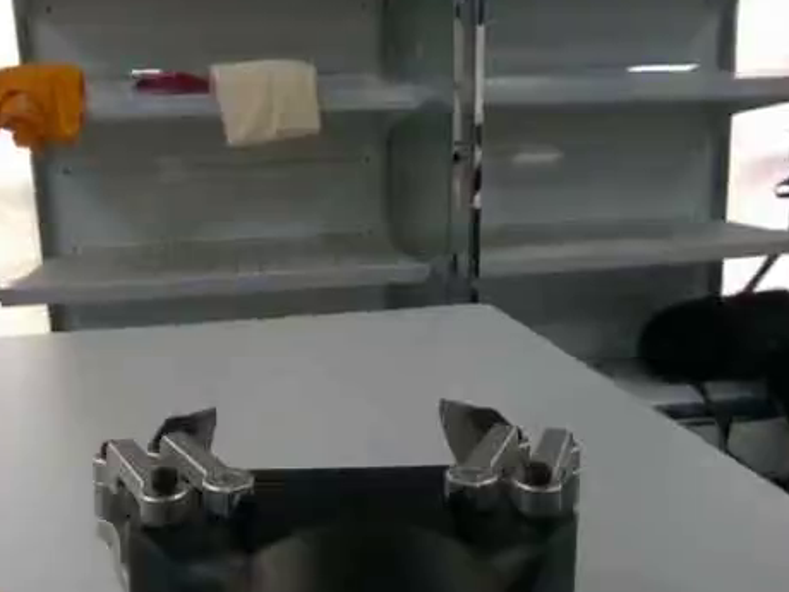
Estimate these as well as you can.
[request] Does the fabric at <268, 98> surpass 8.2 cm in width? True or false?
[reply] True
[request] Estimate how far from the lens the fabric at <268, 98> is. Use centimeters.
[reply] Around 112.0 cm.
